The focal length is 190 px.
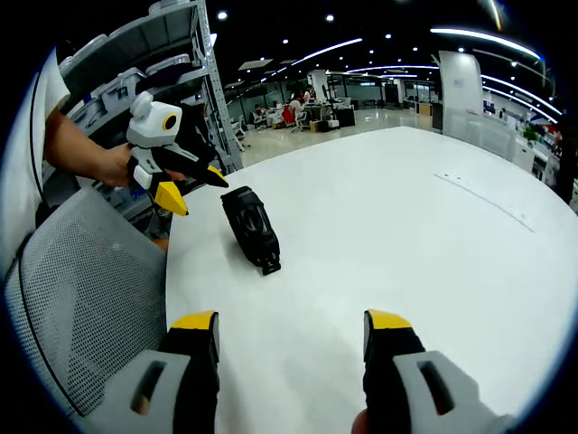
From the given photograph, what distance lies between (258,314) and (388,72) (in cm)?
732.8

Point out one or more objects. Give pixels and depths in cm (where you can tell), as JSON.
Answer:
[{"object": "grey mesh chair", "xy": [81, 306]}, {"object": "tape measure", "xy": [252, 227], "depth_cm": 21.1}]

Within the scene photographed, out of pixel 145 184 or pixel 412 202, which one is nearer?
pixel 145 184

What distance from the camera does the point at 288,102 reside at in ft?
16.72

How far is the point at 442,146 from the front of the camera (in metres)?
0.51

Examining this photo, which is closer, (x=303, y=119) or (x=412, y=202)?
(x=412, y=202)

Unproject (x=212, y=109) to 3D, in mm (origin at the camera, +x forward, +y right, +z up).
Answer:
(1141, -586, 838)

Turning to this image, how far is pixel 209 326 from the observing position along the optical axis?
3.29 inches

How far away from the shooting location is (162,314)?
20.5cm

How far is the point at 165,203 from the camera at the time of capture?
18.7 cm

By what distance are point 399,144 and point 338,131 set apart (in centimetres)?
371.2

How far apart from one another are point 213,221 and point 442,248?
1.259 ft

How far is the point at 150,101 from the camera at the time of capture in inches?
6.50

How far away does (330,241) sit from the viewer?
0.813 feet

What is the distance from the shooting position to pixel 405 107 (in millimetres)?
4625

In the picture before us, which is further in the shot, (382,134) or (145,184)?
(382,134)

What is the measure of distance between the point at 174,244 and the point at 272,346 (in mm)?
273

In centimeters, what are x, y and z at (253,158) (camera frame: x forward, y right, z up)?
(320.1, -68.7, 114.7)
